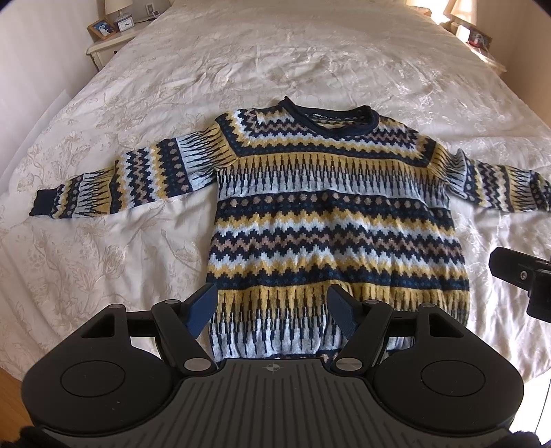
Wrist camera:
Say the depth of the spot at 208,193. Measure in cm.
36.6

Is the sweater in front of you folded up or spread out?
Spread out flat

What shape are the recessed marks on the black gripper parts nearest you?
Round, like circles

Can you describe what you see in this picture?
A patterned knit sweater in navy, mustard and pale tones lies with its sleeves stretched out on a white bed-like surface, with black gripper parts in the foreground and small tables at the far corners.

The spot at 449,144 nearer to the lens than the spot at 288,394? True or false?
False

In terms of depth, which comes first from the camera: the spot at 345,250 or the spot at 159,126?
spot at 345,250

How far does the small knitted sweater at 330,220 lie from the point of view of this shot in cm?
33.2

